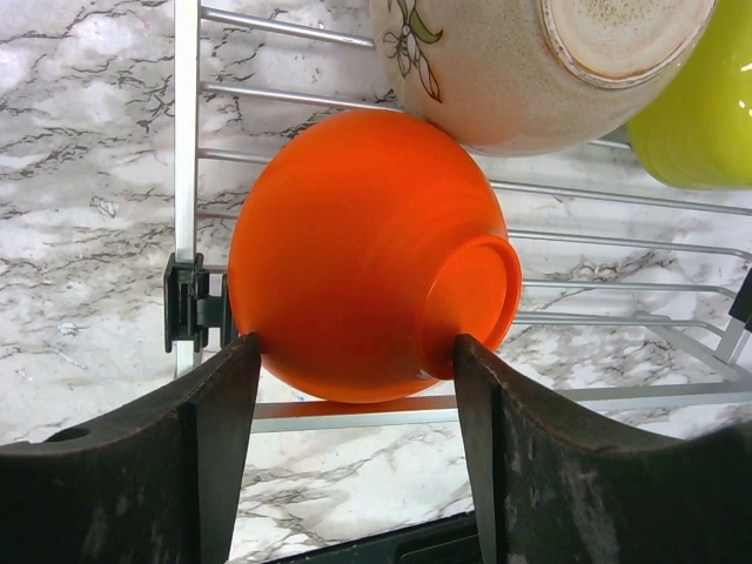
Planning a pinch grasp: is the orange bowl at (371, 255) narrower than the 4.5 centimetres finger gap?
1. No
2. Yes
1.
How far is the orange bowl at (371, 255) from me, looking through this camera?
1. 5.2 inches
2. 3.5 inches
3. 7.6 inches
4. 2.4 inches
1.
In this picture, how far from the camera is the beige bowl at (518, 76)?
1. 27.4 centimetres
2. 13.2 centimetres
2.
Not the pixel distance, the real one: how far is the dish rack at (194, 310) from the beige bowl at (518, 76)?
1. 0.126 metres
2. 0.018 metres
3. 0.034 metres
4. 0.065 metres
1.
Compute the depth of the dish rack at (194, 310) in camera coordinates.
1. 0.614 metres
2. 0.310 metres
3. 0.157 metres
3.
